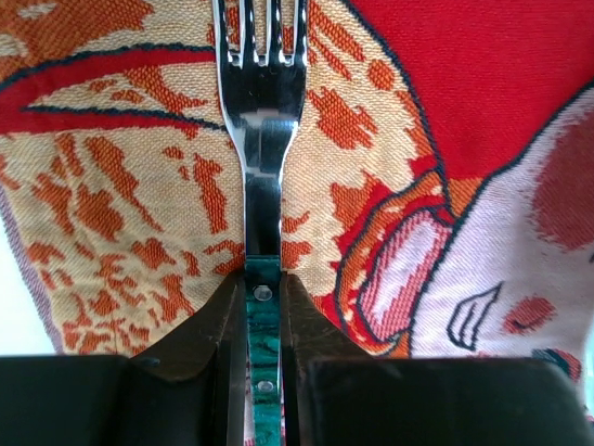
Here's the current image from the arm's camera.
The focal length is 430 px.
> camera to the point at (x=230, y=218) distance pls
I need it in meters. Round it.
0.13 meters
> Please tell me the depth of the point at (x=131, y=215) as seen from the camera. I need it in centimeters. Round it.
13 centimeters
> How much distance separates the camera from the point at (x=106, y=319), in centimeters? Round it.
15 centimeters
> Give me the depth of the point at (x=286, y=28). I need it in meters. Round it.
0.11 meters
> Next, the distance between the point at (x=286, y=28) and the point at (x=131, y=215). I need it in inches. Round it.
3 inches
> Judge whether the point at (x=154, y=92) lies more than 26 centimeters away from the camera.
no
